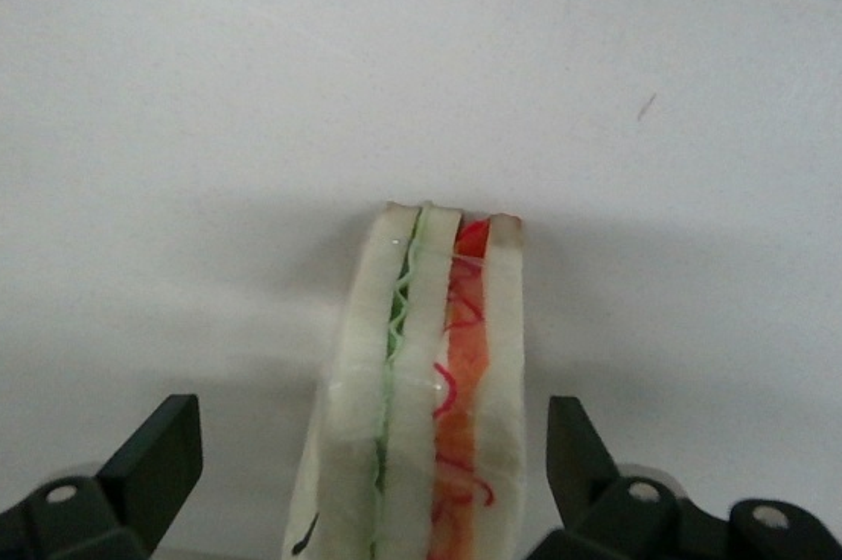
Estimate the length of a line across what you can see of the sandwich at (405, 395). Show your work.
True size: about 4.2 cm
Opposite edges: (324, 384), (523, 412)
Apparent size = sqrt((523 - 324)^2 + (412 - 384)^2) = 201 px
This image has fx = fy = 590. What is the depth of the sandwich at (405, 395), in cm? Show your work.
Depth = focal length * true size / apparent size = 590 * 4.2 / 201 = 12.3 cm
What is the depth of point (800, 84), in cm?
19.3
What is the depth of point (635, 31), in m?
0.188
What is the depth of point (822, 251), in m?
0.203
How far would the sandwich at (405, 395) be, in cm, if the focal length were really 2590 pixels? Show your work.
Depth = focal length * true size / apparent size = 2590 * 4.2 / 201 = 54.1 cm
